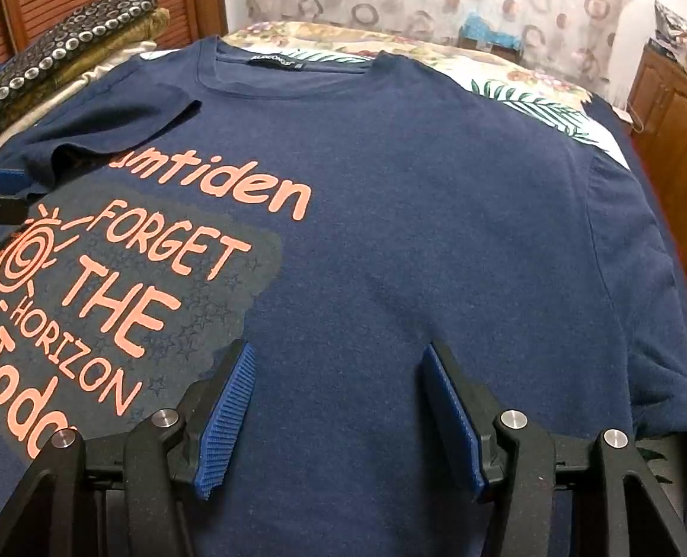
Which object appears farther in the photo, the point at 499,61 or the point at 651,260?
the point at 499,61

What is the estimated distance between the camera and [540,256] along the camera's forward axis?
0.503 feet

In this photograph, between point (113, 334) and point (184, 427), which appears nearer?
point (184, 427)

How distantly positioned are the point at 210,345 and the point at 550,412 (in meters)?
0.128

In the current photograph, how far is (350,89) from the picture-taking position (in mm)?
252

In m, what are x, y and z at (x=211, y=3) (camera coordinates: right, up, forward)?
(-0.818, 1.684, 1.670)

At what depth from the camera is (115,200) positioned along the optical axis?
0.178 m

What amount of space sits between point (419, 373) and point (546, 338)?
0.055 meters

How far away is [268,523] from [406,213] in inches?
5.63

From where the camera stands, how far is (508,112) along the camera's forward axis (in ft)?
0.756

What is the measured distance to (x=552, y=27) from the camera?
1317 mm

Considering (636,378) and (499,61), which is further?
(499,61)

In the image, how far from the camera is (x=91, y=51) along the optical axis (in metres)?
0.282

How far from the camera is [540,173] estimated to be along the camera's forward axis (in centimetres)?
18.8

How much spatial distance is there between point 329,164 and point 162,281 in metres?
0.108

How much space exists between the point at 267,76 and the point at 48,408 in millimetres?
289

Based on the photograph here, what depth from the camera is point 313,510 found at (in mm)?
95

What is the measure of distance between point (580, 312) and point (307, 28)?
1451 mm

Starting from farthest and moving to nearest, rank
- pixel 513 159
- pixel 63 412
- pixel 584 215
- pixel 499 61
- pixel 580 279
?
pixel 499 61 > pixel 513 159 > pixel 584 215 > pixel 580 279 > pixel 63 412

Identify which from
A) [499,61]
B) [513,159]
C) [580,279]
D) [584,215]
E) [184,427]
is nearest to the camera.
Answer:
[184,427]

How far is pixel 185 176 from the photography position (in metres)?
0.190

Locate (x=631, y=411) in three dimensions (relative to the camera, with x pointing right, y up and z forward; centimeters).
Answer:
(11.9, -5.7, 10.8)

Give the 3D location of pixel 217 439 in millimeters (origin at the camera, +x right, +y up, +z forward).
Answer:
(-31, -41, 81)
